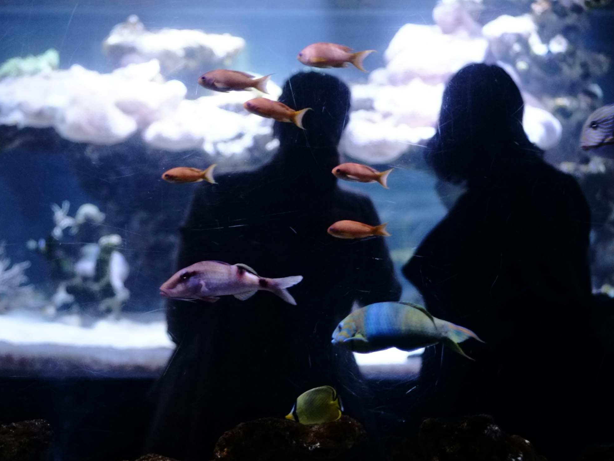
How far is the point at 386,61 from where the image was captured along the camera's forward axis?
12.8 ft

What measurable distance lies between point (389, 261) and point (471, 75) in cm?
116

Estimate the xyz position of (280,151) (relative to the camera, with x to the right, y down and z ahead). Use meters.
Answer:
(-0.16, -0.45, 3.76)

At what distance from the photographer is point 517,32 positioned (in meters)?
4.03

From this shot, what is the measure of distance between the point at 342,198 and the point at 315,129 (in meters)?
0.42

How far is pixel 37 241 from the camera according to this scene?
11.8 feet

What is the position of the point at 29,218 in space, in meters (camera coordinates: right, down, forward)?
(-1.59, -0.07, 3.60)

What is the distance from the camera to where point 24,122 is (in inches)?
143

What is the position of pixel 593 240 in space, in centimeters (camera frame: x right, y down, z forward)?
(163, 6, 404)

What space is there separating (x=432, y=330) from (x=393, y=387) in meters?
0.60

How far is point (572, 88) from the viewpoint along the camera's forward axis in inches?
161

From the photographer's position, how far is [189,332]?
12.1 ft

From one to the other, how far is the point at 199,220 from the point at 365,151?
1.02 metres

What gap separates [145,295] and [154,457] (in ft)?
3.11

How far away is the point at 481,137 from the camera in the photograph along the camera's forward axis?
394 centimetres

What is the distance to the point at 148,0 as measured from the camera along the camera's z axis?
3.76 metres

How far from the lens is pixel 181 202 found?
12.1 feet

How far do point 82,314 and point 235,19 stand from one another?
75.4 inches
